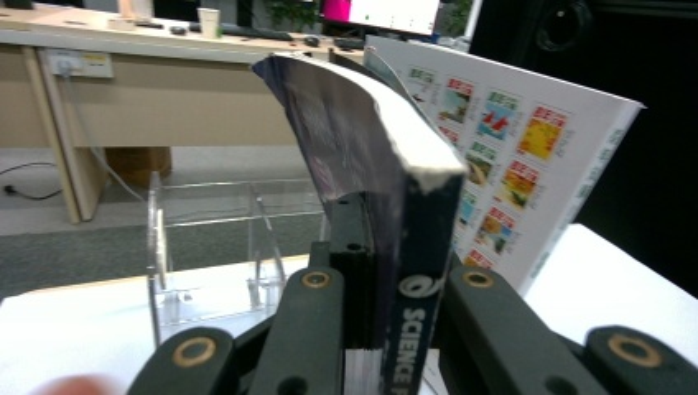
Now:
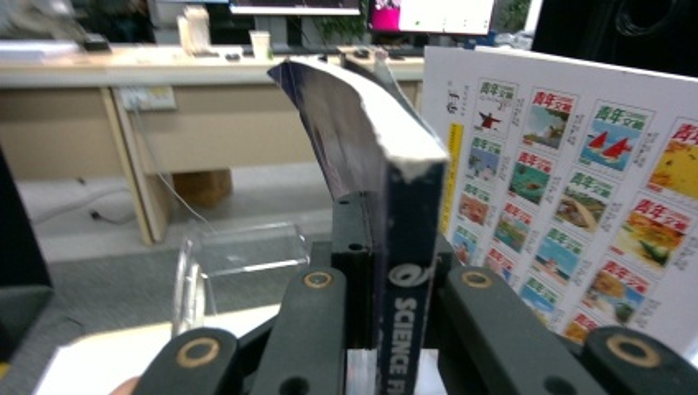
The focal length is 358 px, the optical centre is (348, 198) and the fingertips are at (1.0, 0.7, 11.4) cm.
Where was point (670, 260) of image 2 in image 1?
[527, 203]
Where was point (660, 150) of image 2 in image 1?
[525, 125]
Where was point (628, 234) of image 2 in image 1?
[504, 186]
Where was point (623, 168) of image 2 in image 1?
[503, 138]
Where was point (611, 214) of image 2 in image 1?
[495, 172]
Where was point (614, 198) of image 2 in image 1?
[498, 160]
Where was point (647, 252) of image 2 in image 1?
[515, 198]
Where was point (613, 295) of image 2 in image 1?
[493, 232]
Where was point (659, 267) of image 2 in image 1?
[521, 208]
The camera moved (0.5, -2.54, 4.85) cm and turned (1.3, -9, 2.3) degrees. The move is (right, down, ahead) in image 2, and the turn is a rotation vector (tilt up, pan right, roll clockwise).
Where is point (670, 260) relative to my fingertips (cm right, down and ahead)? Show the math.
Same point in image 1: (527, 203)
Lens distortion: small
With the camera's turn undone = (527, 203) rotated by (-1.3, 9, -2.3) degrees = (604, 203)
Shift in x = 604 − 670 = -66 px
Pixels from centre = 604 − 348 = 256 px
Depth = (focal length × move right − pixels from centre × move ahead) ÷ shift = (358 × 0.5 − 256 × 4.85) ÷ (-66) = (179 − 1241.6) ÷ (-66) = -1062.6 ÷ (-66) = 16.1 cm
Right of the camera ≈ 14.7 cm
Down from the camera ≈ 2.8 cm
From the fingertips = (right, down, depth) − fingertips = (14.7, 2.8, 16.1) − (1.0, 0.7, 11.4) = (13.7, 2.1, 4.7) cm
Between the fingers? no
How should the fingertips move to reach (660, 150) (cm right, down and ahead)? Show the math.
Same point in image 1: (525, 125)
Lens distortion: small
With the camera's turn undone = (525, 125) rotated by (-1.3, 9, -2.3) degrees = (597, 118)
Shift in x = 597 − 660 = -63 px
Pixels from centre = 597 − 348 = 249 px
Depth = (focal length × move right − pixels from centre × move ahead) ÷ shift = (358 × 0.5 − 249 × 4.85) ÷ (-63) = (179 − 1207.65) ÷ (-63) = -1028.65 ÷ (-63) = 16.3 cm
Right of the camera ≈ 14.4 cm
Down from the camera ≈ -2.2 cm
From the fingertips = (right, down, depth) − fingertips = (14.4, -2.2, 16.3) − (1.0, 0.7, 11.4) = (13.4, -2.9, 4.9) cm
Between the fingers? no
